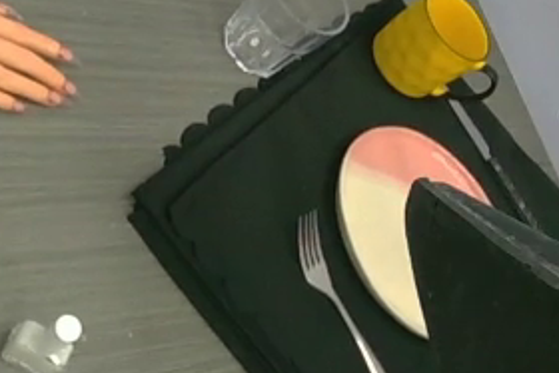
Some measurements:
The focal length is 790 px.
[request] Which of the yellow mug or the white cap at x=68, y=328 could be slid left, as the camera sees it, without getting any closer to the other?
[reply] the white cap
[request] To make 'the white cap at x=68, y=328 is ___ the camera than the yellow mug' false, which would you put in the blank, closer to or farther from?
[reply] farther from
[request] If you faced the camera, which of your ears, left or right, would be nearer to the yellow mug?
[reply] left
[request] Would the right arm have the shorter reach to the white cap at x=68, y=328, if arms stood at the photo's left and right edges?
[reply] no
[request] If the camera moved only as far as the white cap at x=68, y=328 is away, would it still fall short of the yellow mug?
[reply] yes
